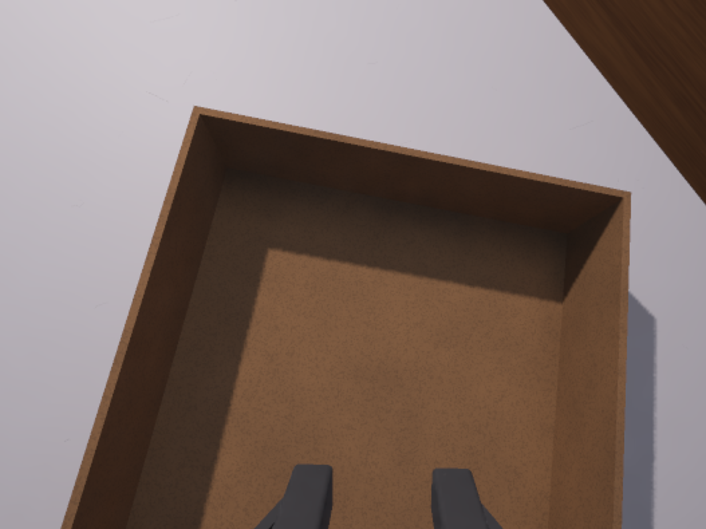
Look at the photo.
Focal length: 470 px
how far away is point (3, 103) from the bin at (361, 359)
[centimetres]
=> My estimate is 27.6 cm.
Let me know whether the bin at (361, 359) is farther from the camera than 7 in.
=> yes
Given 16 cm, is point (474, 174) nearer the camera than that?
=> no
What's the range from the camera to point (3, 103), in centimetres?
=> About 30.8 cm from the camera.
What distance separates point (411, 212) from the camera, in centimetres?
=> Maybe 29.6 cm.
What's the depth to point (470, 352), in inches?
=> I'd say 10.9 in.
